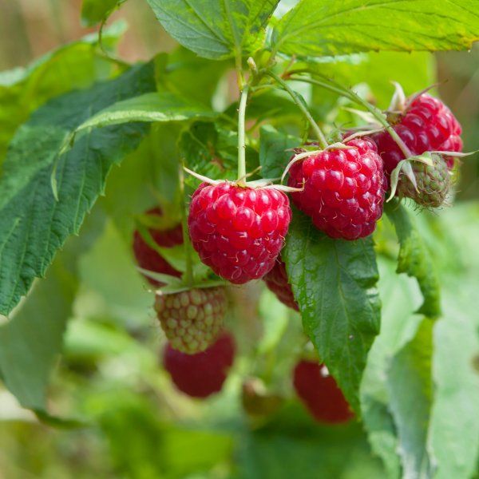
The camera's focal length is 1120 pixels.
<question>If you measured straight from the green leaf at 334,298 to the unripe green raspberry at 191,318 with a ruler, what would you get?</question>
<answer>3.7 cm</answer>
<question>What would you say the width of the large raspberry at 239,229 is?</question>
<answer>1.9 cm</answer>
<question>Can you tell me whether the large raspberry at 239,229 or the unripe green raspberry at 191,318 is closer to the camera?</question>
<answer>the large raspberry</answer>
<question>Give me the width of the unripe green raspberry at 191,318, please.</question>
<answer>1.5 cm</answer>
